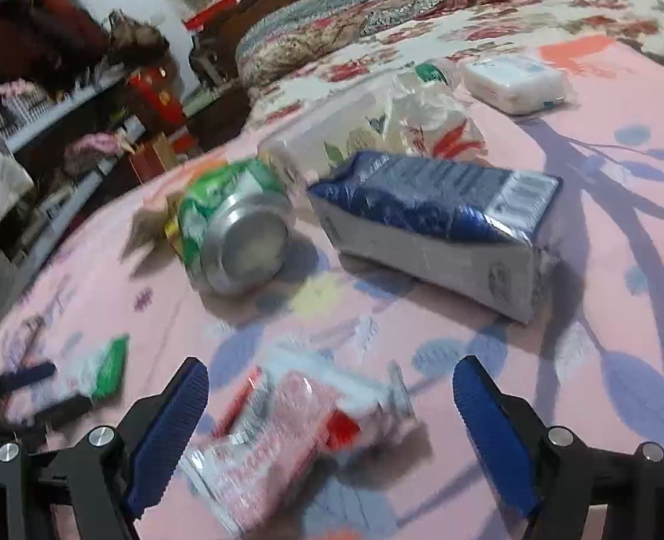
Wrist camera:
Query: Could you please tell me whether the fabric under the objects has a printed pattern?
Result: Yes, it does.
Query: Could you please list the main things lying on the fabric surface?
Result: Can, carton, bottle, wrappers, white packet
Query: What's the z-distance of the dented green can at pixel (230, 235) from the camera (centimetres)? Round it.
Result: 19 centimeters
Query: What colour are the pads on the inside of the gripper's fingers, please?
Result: The pads on the gripper's fingers are dark blue.
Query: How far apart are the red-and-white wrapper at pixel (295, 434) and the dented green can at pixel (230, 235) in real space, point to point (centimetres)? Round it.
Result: 11 centimeters
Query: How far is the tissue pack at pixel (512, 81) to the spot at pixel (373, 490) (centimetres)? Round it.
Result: 30 centimeters
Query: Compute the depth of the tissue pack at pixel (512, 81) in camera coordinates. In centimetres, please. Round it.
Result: 25 centimeters
